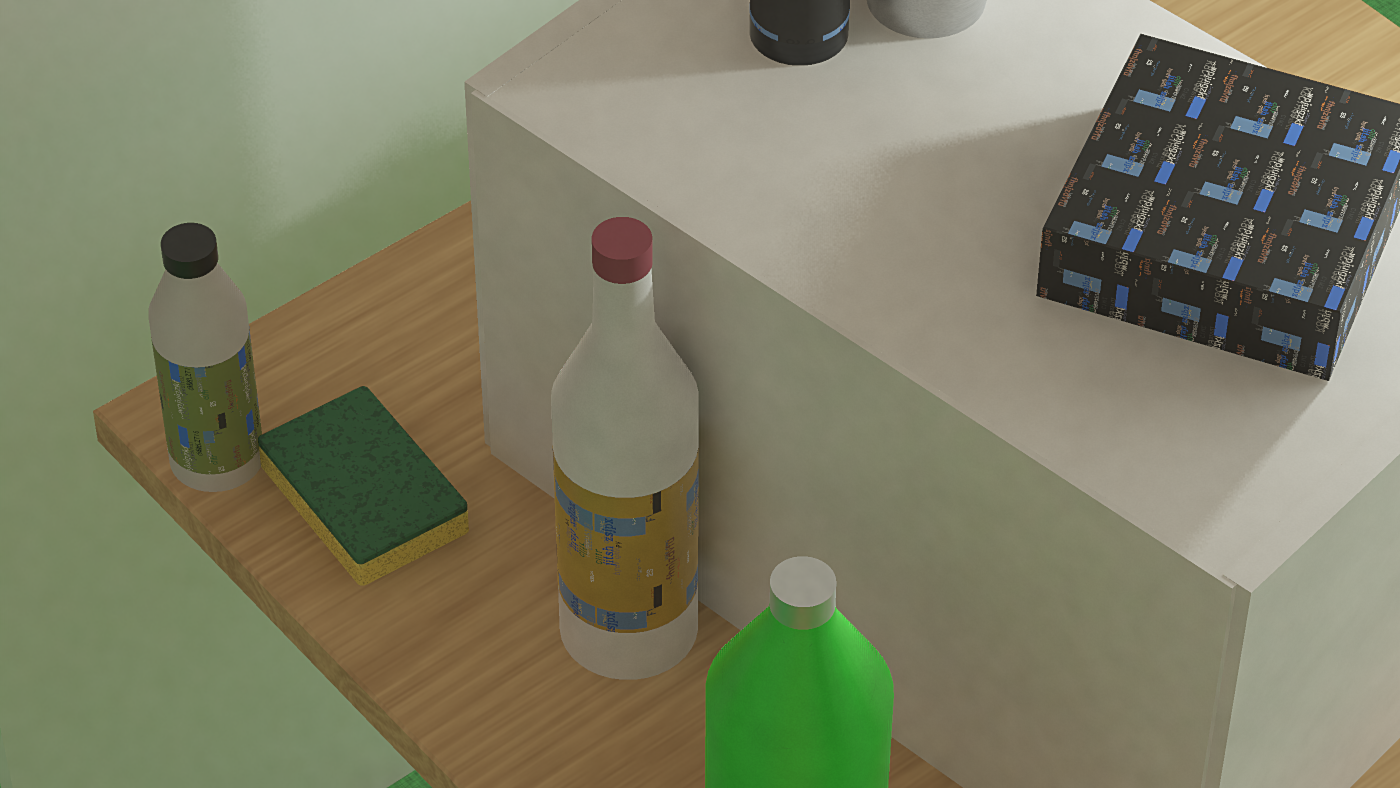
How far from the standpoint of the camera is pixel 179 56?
2.444 metres

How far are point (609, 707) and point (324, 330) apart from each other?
0.329m

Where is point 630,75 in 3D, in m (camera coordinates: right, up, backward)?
(-0.036, 0.166, -2.049)

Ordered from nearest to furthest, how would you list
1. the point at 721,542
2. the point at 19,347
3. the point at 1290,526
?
the point at 1290,526 → the point at 721,542 → the point at 19,347

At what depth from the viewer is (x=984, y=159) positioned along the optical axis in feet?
6.584

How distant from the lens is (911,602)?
79.43 inches

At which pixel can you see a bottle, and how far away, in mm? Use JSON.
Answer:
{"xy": [626, 475], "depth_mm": 2012}

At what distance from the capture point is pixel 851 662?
1.801 m

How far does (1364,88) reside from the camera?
2455 millimetres

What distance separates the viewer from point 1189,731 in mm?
1905

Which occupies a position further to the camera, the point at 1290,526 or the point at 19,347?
the point at 19,347

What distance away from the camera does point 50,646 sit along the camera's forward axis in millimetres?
2711

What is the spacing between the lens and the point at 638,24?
207.6 centimetres

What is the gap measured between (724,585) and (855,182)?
0.266 meters

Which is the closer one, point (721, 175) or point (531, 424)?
point (721, 175)

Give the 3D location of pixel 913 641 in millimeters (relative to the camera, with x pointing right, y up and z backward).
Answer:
(111, -128, -2038)

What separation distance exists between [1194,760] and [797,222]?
332mm

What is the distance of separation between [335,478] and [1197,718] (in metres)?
0.549
